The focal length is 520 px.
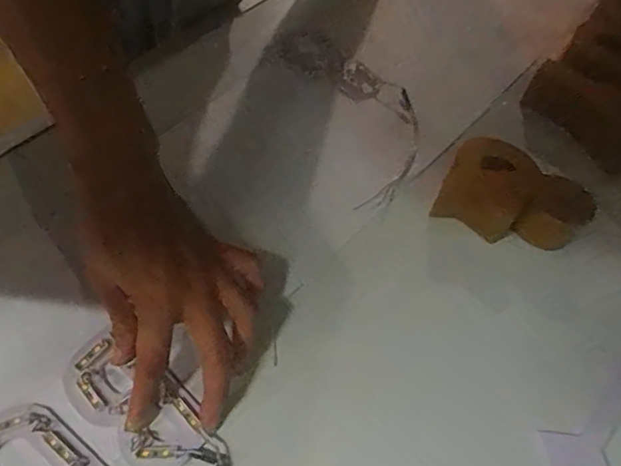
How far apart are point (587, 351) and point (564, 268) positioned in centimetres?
6.8

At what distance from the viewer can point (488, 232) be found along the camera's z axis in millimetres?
448

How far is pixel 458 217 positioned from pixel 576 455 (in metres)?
0.19

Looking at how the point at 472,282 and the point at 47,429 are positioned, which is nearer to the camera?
the point at 47,429

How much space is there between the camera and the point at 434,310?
0.42 m

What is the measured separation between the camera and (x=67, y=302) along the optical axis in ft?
1.25

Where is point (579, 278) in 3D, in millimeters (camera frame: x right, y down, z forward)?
(216, 37, 437)

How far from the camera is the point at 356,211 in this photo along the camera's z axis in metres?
0.46

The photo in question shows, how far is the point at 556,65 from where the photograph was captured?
0.52 m

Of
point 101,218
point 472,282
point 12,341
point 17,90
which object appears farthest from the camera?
point 17,90

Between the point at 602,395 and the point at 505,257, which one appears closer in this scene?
the point at 602,395

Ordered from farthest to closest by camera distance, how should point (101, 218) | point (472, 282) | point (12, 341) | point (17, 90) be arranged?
point (17, 90)
point (472, 282)
point (12, 341)
point (101, 218)

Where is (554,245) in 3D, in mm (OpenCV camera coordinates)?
(197, 10, 439)

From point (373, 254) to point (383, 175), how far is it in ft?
0.25

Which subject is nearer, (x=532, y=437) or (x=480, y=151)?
(x=532, y=437)

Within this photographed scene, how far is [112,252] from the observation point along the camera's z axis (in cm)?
31.5

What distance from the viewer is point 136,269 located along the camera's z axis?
0.31 meters

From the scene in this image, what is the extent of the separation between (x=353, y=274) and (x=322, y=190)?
83 millimetres

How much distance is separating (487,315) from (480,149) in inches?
5.50

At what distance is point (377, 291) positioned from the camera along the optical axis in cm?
43.2

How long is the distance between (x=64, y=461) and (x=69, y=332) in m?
0.09

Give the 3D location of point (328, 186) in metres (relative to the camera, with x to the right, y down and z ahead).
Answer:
(0.016, -0.042, 0.469)

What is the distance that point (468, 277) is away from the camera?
0.43m
